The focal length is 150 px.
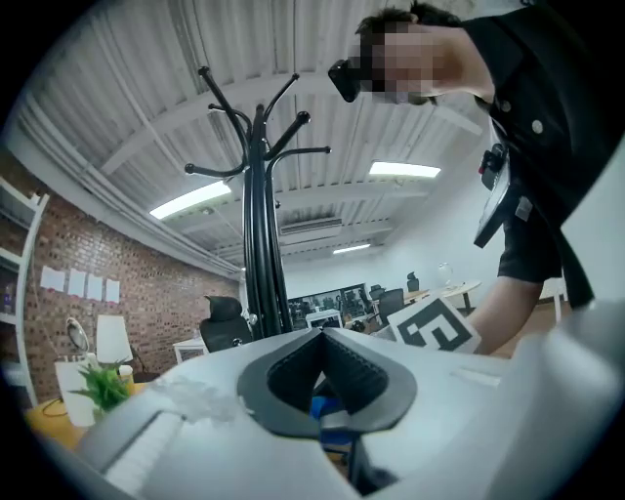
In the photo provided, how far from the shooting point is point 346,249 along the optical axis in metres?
4.491

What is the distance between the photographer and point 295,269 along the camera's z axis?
15.205 ft

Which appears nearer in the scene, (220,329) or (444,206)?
(220,329)

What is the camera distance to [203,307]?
311.6cm

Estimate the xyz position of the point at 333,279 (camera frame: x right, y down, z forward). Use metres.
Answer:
(0.472, 0.782, 4.577)

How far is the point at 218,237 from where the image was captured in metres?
3.014

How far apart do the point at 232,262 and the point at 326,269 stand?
2.943 meters

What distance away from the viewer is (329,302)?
171.69 inches

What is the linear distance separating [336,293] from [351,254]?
141.6cm

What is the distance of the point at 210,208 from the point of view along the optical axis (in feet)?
7.202

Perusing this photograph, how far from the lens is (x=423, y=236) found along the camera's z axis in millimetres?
3335

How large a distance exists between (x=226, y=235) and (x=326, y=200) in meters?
2.359

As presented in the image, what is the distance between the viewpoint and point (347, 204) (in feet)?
9.625

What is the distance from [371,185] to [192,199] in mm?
2777

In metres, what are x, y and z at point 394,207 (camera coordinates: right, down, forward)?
(1.815, -1.146, 3.230)

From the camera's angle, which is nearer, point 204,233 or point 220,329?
point 220,329

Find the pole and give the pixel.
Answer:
[262, 264]

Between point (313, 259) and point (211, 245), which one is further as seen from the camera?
point (313, 259)
